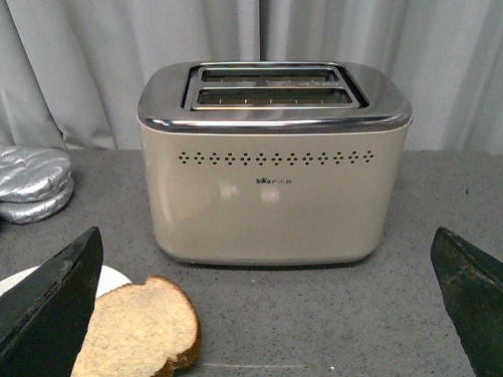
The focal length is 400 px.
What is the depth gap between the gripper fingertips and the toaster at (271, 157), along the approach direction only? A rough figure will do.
22 centimetres.

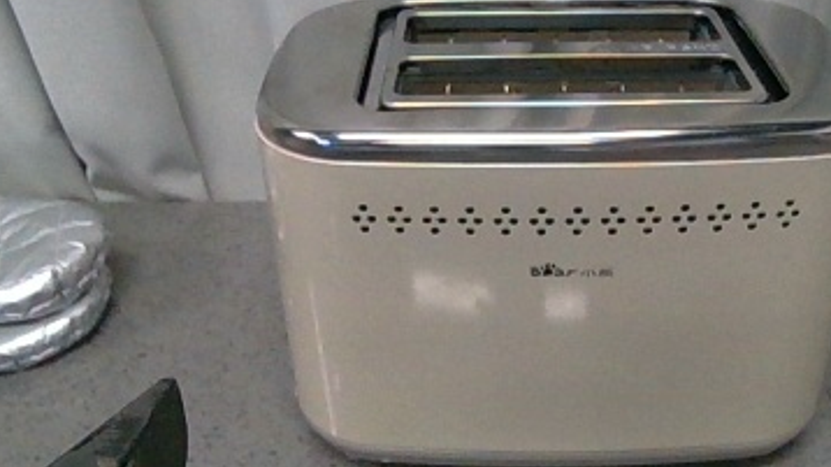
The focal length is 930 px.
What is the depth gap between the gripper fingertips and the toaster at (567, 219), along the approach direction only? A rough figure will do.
22 centimetres.

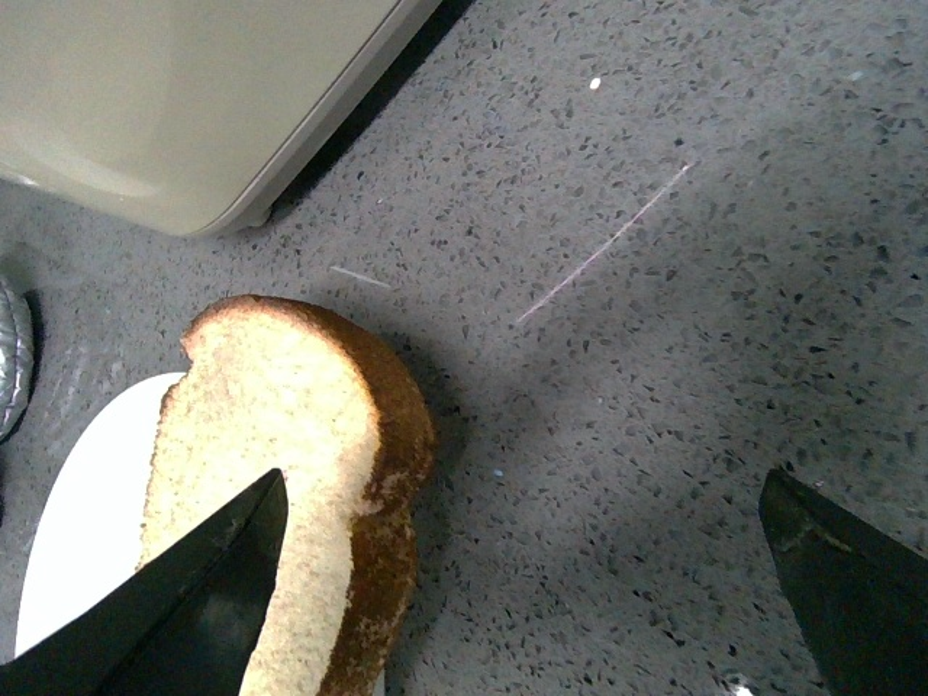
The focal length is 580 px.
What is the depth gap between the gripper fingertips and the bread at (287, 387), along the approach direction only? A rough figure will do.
4 centimetres.

